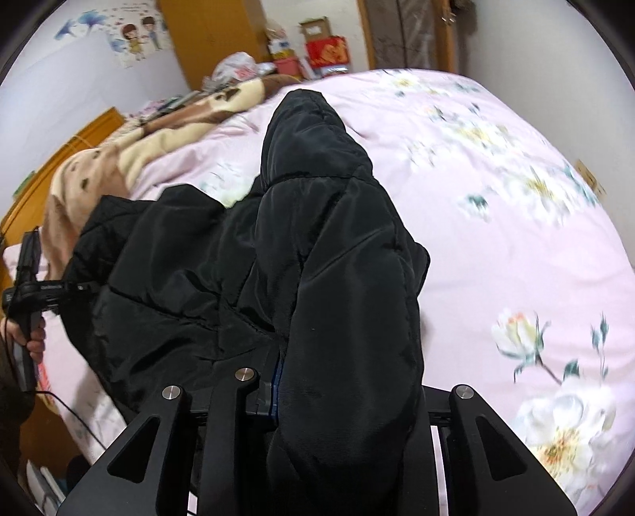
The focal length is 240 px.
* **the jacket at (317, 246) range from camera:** 4 in
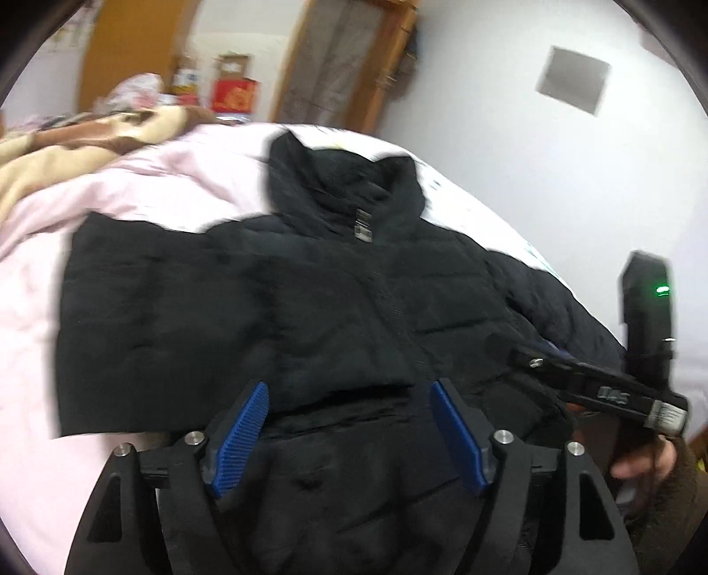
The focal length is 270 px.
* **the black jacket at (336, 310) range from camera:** 9 in
